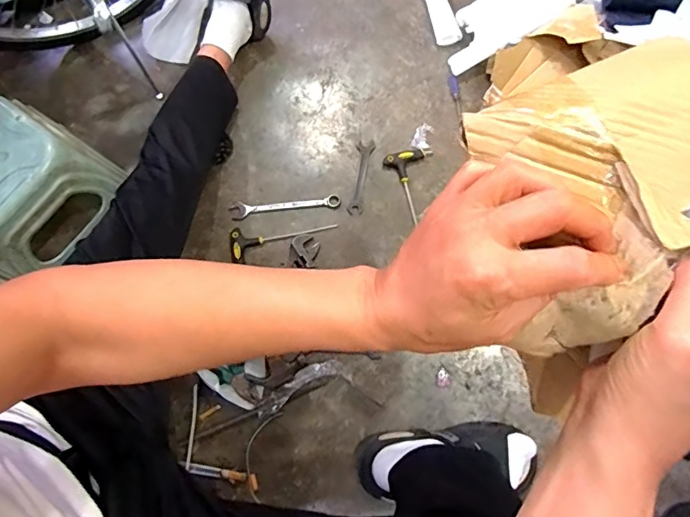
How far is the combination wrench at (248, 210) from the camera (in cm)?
93.1
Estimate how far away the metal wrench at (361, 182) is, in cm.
94.8
